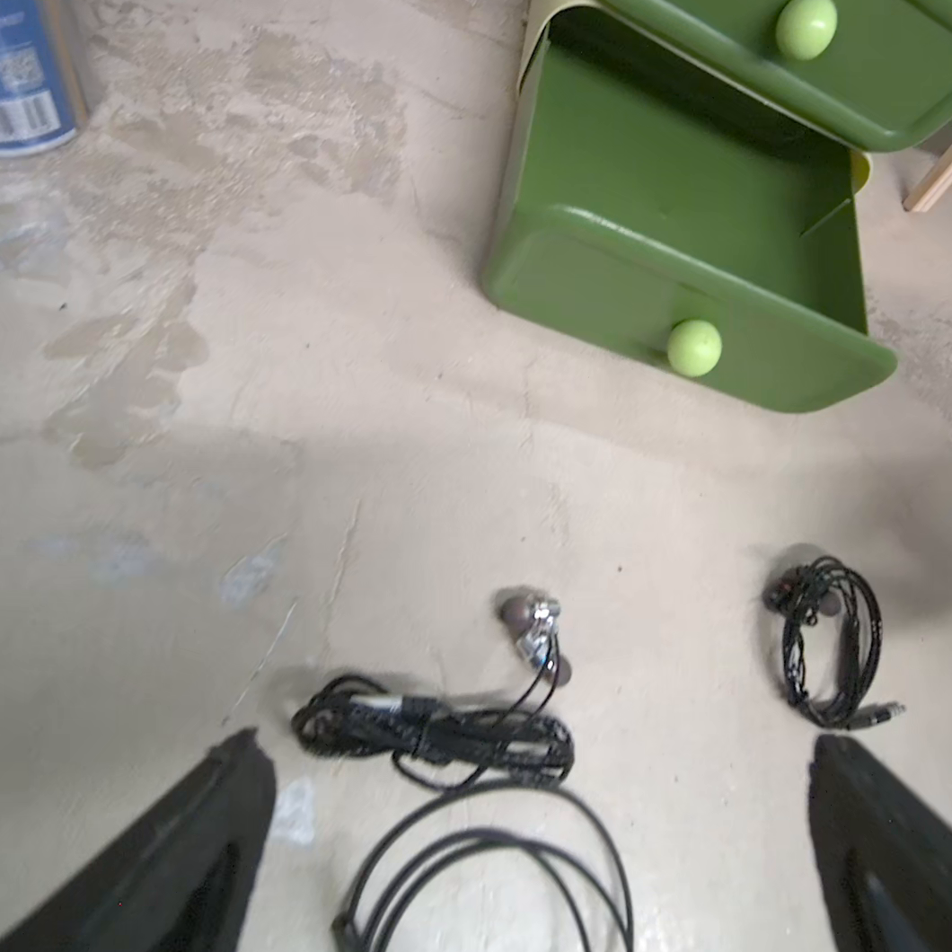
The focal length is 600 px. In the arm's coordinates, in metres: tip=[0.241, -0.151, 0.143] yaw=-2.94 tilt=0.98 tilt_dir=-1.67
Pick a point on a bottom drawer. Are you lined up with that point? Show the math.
Bottom drawer: pixel (674, 212)
Where the gripper would land, going straight down: (398, 750)
Offset right in the image: about 0.128 m
Offset up in the image: about 0.256 m
Image right, in the arm's axes = (cos(yaw), sin(yaw)) = (cos(-2.94), sin(-2.94)) = (-0.980, -0.200)
Image up, in the arm's axes = (-sin(yaw), cos(yaw)) = (0.200, -0.980)
Move = offset right * image right + offset up * image up = 0.128 * (-0.980, -0.200) + 0.256 * (0.200, -0.980) = (-0.074, -0.276) m
New position = tip + move = (0.241, -0.151) + (-0.074, -0.276) = (0.167, -0.427) m
Length of the move = sqrt((-0.074)^2 + (-0.276)^2) = 0.286 m
Lined up (within 0.02 m)? 0.286 >= 0.02, so no
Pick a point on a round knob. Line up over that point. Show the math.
Round knob: pixel (811, 14)
Where the gripper would land, going straight down: (398, 750)
Offset right in the image: about 0.114 m
Offset up in the image: about 0.247 m
Image right, in the arm's axes = (cos(yaw), sin(yaw)) = (cos(-2.94), sin(-2.94)) = (-0.980, -0.200)
Image up, in the arm's axes = (-sin(yaw), cos(yaw)) = (0.200, -0.980)
Move = offset right * image right + offset up * image up = 0.114 * (-0.980, -0.200) + 0.247 * (0.200, -0.980) = (-0.062, -0.265) m
New position = tip + move = (0.241, -0.151) + (-0.062, -0.265) = (0.179, -0.416) m
Length of the move = sqrt((-0.062)^2 + (-0.265)^2) = 0.272 m
Already lined up (within 0.02 m)? 0.272 >= 0.02, so no
